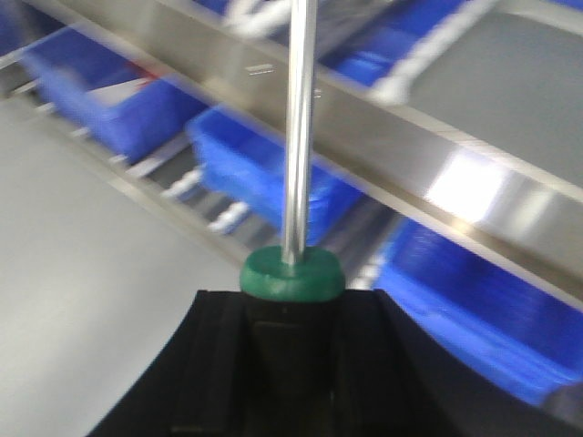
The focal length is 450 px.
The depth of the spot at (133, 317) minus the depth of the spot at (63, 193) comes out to -0.228 meters.
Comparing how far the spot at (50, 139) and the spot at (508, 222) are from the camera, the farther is the spot at (50, 139).
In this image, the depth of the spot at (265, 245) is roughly 0.965 meters.
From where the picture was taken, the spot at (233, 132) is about 1.046 meters away.
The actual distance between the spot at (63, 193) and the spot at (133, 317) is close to 0.493 meters.
